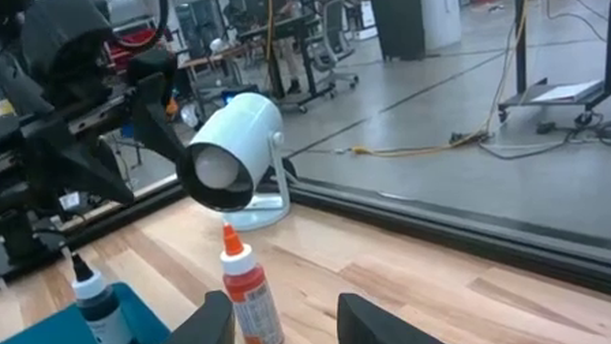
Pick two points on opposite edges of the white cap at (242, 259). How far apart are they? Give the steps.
Real size ≈ 2.8 cm
Opposite edges: (222, 266), (254, 255)
Size in the image = sqrt((254 - 222)^2 + (266 - 255)^2) = 34 px
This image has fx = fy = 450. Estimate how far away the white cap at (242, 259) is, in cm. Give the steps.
Distance from the camera = focal length * real size / size in the image = 450 * 2.8 / 34 = 37.1 cm
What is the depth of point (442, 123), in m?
3.295
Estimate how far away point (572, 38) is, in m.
3.504
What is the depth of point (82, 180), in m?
0.326
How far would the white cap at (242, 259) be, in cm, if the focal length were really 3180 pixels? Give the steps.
Distance from the camera = focal length * real size / size in the image = 3180 * 2.8 / 34 = 261.9 cm
